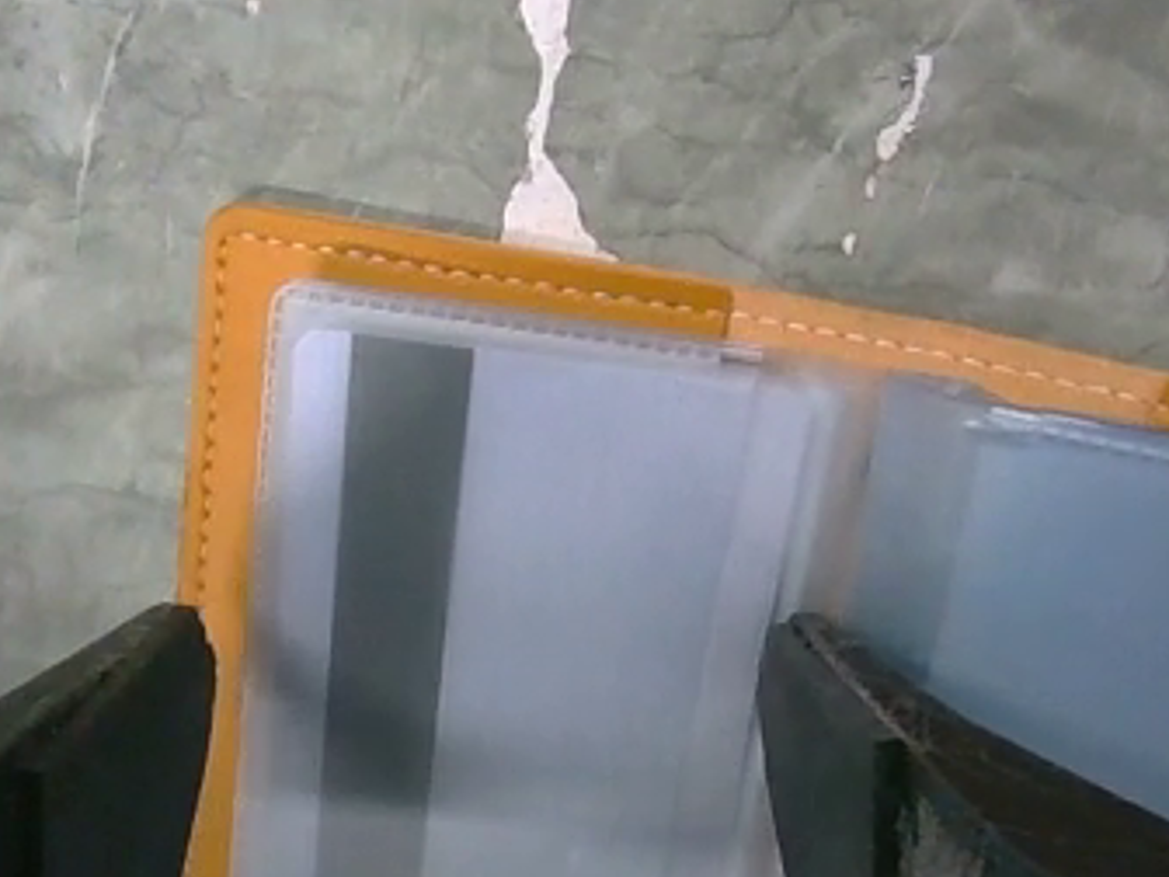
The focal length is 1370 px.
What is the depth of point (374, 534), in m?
0.155
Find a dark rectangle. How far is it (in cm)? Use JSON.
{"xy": [398, 450], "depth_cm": 15.1}
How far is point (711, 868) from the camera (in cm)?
16.1
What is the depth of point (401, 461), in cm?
15.2
